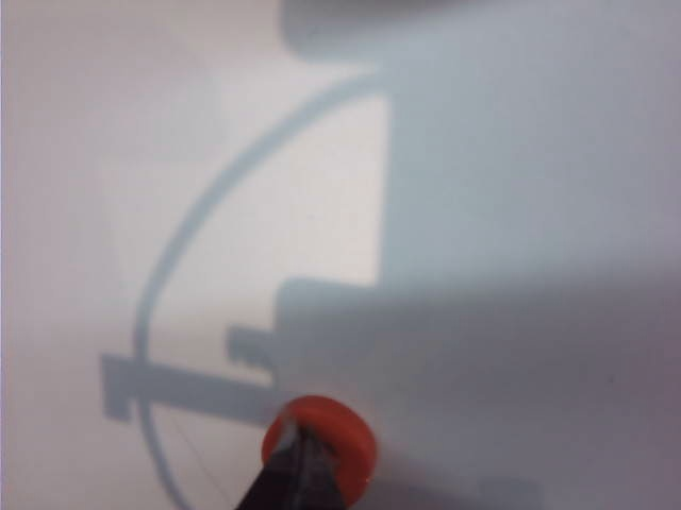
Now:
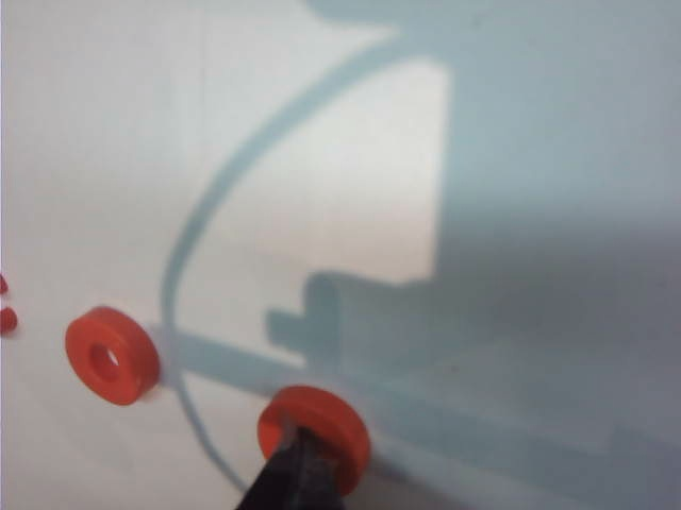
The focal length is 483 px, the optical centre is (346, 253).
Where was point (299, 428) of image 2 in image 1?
on the gripper
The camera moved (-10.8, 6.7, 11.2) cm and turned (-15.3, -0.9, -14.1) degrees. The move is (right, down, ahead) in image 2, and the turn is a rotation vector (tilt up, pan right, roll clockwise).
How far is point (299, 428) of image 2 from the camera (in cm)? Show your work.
In image 1: it moves with the camera, so can't triangulate
Depth ≈ 9.0 cm
